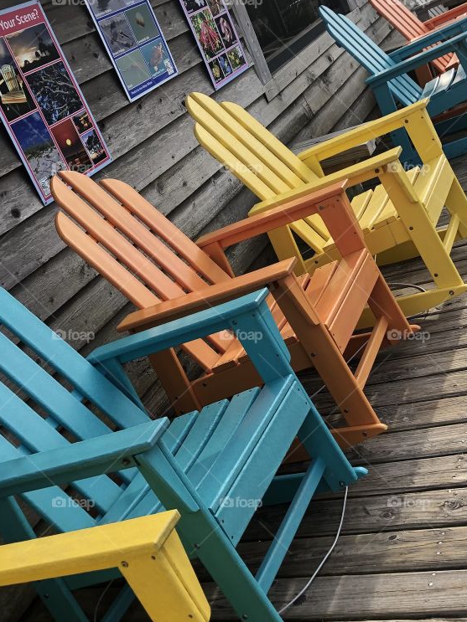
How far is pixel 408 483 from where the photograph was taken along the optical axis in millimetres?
2121

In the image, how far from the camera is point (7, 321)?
2.10 metres

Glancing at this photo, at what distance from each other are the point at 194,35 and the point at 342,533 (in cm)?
251

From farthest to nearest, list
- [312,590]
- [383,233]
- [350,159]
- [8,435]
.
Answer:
[350,159] → [383,233] → [8,435] → [312,590]

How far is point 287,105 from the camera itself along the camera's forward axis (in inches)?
178

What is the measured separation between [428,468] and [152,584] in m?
1.07

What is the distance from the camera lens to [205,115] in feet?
10.3

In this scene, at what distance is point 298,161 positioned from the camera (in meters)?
3.44

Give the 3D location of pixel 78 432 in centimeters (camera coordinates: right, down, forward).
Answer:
(-39, 31, 206)

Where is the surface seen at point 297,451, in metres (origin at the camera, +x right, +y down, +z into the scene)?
(0.19, 0.41, 2.42)

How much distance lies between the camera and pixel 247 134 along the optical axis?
3.27 m

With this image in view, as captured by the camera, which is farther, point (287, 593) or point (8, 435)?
point (8, 435)

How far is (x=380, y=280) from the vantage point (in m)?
2.67

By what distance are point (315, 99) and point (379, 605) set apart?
3685 millimetres

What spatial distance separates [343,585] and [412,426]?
603 millimetres

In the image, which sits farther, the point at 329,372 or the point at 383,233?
the point at 383,233

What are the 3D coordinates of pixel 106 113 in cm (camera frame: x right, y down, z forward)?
(-48, -75, 305)

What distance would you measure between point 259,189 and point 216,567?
170cm

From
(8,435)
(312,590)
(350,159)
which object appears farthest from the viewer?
(350,159)

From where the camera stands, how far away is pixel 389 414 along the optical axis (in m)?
2.47

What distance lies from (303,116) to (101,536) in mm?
3766

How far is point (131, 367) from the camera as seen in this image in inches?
117
